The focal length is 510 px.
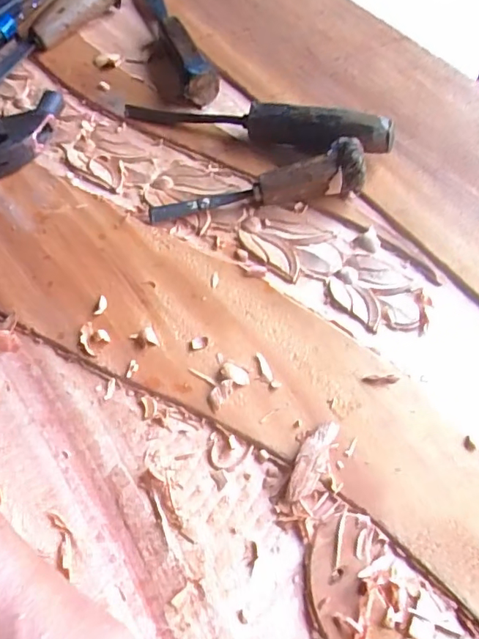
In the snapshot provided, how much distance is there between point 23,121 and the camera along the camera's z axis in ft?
1.472

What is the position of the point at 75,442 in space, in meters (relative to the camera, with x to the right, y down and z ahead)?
(-0.110, 0.083, 0.339)

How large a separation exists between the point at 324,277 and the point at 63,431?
0.727 ft

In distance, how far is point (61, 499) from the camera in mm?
322

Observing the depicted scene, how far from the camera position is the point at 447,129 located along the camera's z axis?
466 mm

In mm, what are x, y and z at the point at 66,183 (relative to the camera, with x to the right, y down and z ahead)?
(-153, -120, 447)

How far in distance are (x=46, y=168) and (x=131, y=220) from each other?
10.4 centimetres

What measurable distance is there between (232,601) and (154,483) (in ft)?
0.274

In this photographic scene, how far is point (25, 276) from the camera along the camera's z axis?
0.398m

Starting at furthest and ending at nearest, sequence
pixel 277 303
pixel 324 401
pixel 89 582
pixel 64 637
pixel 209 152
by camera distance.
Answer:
pixel 209 152, pixel 277 303, pixel 324 401, pixel 89 582, pixel 64 637

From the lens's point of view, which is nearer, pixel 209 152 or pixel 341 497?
pixel 341 497

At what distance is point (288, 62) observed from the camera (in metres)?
0.514

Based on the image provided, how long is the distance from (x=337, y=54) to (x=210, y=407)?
0.393 m

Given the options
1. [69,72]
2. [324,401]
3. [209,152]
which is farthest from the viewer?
[69,72]

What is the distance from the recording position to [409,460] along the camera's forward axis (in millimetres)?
323

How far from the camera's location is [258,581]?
29.6 centimetres

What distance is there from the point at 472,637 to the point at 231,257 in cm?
29.2

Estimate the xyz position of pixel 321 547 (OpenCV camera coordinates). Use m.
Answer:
(0.049, 0.135, 0.300)

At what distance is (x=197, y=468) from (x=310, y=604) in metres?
0.102

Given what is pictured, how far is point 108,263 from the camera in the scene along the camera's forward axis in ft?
1.323

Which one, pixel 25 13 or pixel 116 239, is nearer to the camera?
pixel 116 239

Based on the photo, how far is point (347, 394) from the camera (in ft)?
1.132

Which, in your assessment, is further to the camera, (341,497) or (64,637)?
(341,497)
